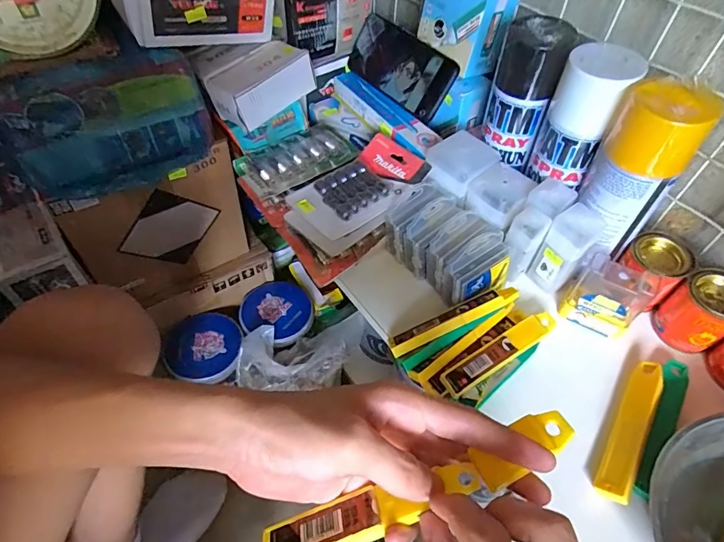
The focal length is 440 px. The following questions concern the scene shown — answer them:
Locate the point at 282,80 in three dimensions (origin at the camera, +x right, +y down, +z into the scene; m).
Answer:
(-0.092, -0.219, 0.503)

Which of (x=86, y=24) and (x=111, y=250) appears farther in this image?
(x=111, y=250)

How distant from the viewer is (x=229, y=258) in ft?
2.220

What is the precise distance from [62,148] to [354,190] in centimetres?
29.7

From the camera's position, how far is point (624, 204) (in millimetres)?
393

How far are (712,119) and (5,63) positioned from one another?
62.2cm

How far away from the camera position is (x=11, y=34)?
417mm

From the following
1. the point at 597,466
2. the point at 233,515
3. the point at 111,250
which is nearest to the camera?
the point at 597,466

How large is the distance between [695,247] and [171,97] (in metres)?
0.591

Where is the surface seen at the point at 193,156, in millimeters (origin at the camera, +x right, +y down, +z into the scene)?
(-201, -137, 522)

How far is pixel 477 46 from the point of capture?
504mm

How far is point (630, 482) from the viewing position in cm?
34.5

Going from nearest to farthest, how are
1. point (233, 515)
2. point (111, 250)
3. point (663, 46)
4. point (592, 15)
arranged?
point (663, 46) → point (592, 15) → point (111, 250) → point (233, 515)

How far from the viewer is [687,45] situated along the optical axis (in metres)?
0.404

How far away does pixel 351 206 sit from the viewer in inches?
17.97

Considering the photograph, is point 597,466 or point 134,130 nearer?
point 597,466

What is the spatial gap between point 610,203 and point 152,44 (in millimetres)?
488

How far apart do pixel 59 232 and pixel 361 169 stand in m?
0.347

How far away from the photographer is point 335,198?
18.46 inches

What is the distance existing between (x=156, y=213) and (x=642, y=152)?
524mm

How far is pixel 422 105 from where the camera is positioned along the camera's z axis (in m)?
0.541

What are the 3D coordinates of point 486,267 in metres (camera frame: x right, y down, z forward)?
(0.122, -0.003, 0.428)

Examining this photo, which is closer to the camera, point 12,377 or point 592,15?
point 12,377
